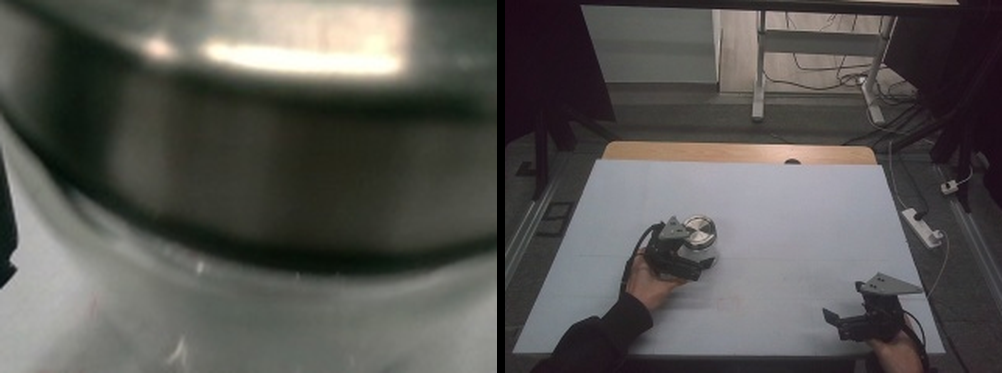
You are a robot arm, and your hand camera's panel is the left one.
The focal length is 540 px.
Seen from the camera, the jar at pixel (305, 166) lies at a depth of 146 millimetres.
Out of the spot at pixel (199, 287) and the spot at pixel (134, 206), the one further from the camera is the spot at pixel (134, 206).
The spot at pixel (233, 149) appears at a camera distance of 148 millimetres.
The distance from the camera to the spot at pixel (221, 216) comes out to 137 millimetres.
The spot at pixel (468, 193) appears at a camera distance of 148 millimetres.
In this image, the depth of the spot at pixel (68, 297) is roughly 129 millimetres.
